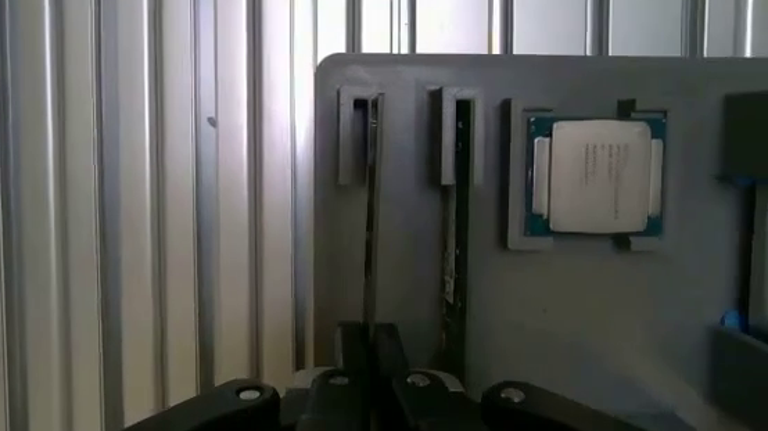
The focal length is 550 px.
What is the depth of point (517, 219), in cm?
20.7
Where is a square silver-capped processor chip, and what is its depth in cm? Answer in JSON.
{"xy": [600, 157], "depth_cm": 20.3}
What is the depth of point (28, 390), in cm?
22.4
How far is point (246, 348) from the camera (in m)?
0.225
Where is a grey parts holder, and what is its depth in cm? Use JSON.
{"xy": [600, 323], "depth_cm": 21.9}
